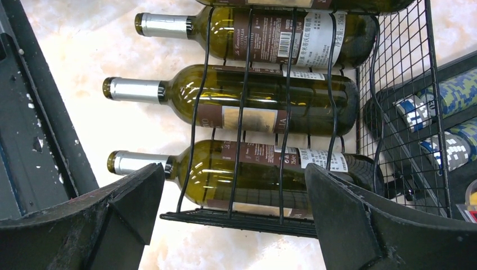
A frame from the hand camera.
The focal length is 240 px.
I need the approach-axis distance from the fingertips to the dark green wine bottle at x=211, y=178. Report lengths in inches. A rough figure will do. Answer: 2
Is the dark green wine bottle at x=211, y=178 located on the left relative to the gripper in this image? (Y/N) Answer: Y
